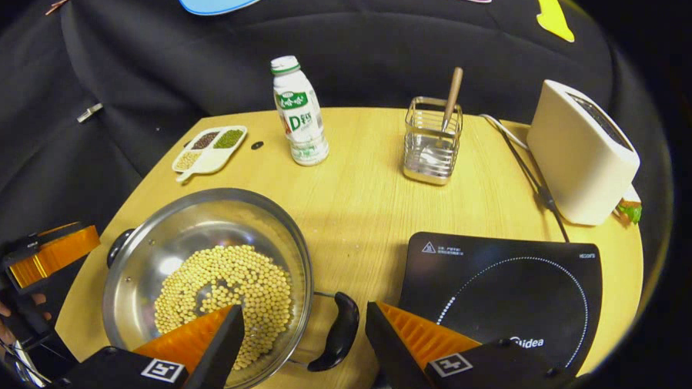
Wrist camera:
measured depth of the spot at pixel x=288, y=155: 18.3 inches
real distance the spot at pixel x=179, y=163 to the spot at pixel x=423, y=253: 21.3 inches
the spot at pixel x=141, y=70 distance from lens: 18.8 inches
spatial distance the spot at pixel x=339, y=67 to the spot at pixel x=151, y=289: 27.0 inches
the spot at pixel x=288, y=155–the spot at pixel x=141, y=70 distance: 24.4 inches
